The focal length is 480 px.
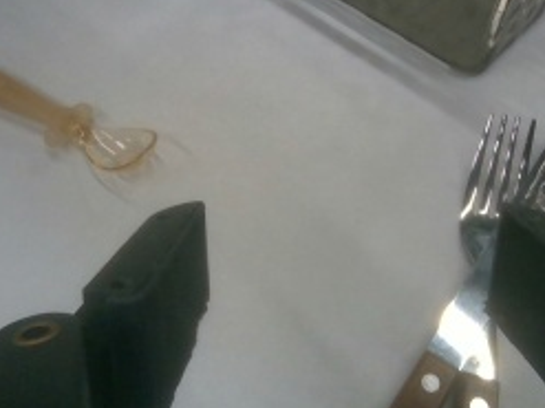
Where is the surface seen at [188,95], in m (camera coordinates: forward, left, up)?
(0.242, 0.041, 0.054)

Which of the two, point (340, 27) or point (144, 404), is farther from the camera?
point (340, 27)

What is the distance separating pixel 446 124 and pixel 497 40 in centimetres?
4.5

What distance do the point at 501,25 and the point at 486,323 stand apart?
130mm

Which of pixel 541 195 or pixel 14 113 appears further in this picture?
pixel 14 113

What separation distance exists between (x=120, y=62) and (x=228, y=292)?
0.470ft

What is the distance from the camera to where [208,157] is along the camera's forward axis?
22.2 cm

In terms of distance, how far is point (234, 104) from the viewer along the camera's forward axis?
23.6 cm

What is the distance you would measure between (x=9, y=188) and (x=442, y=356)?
198 millimetres

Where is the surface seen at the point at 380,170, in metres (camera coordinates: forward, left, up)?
(0.208, -0.048, 0.015)

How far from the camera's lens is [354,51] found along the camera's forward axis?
0.244 metres

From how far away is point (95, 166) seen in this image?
22.7 centimetres

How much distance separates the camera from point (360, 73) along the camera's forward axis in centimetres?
23.6

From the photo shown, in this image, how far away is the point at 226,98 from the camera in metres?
0.239

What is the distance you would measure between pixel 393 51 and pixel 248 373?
0.557 ft

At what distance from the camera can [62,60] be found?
264 mm

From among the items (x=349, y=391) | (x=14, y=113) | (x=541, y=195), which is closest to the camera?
(x=349, y=391)

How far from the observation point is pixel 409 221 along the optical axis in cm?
19.5

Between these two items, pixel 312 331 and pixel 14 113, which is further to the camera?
pixel 14 113

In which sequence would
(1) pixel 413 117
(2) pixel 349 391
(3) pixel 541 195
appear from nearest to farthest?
(2) pixel 349 391, (3) pixel 541 195, (1) pixel 413 117

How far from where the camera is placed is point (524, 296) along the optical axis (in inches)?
3.34

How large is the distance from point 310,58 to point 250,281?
0.121 metres

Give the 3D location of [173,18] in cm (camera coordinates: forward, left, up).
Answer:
(27.1, 5.5, 10.3)
